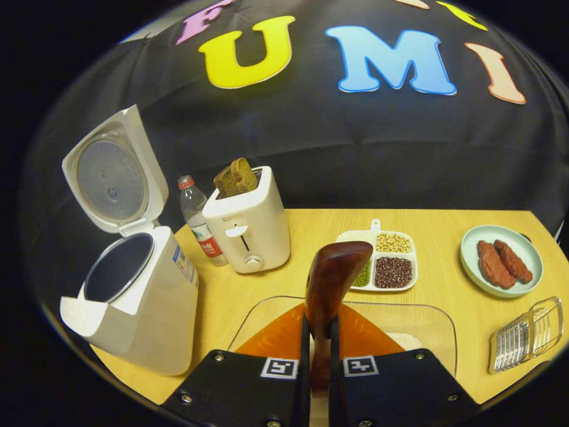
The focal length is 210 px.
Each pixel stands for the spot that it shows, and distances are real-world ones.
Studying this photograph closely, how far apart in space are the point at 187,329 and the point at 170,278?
0.095 m

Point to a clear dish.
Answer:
(416,317)

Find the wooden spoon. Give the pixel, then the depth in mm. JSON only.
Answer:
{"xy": [329, 286], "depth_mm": 86}

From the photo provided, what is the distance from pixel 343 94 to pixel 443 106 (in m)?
0.286

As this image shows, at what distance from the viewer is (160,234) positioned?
0.944 feet

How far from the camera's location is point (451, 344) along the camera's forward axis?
4.99 inches

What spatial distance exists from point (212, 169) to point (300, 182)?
30.2 cm

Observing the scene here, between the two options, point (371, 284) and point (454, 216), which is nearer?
point (371, 284)

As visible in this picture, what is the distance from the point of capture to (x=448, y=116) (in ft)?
1.118

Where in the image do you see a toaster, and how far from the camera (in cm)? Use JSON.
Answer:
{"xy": [248, 226], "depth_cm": 31.8}

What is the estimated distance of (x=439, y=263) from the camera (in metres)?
0.279

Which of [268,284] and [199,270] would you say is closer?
[268,284]

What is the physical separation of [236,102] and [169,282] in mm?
541

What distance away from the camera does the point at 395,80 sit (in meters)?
0.351

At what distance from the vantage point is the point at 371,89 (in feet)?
1.278

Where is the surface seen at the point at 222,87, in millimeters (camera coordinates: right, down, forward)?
(-208, -428, 469)

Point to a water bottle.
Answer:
(195, 214)

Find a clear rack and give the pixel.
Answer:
(526,336)

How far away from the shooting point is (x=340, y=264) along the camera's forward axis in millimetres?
81

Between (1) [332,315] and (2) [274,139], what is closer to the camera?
(1) [332,315]

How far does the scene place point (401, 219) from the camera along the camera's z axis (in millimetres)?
423

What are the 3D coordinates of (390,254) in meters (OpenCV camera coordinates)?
(0.195, 0.088, 0.329)

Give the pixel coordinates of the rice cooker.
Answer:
(148,304)
